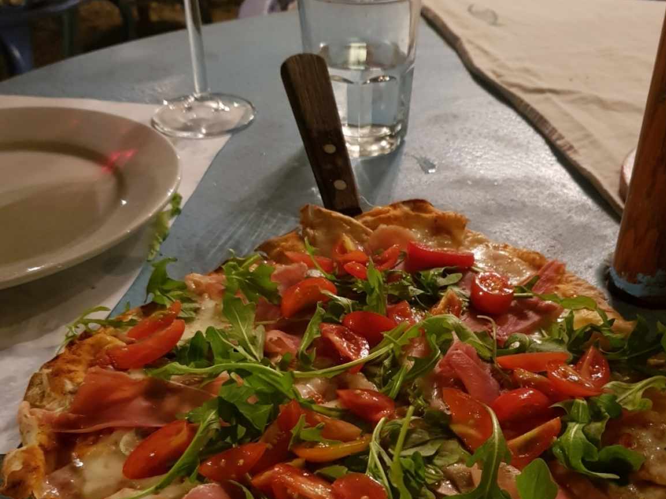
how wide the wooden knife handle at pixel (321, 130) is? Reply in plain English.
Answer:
I'd say 25 mm.
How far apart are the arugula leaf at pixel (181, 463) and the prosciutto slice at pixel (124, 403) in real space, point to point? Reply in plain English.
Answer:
It comes to 57 mm.
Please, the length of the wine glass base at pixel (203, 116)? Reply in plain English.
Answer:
Somewhere around 79 mm.
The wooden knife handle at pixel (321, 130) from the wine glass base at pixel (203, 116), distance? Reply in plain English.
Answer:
Roughly 211 mm.
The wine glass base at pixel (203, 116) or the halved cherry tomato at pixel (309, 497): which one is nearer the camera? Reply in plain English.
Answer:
The halved cherry tomato is closer to the camera.
